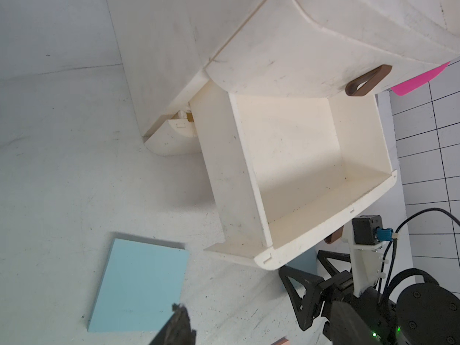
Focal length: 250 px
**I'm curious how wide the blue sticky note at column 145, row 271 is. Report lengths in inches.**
3 inches

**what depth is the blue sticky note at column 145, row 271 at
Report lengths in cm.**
26 centimeters

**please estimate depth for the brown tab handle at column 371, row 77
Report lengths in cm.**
21 centimeters

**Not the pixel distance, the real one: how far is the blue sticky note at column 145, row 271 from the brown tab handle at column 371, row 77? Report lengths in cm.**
28 centimeters

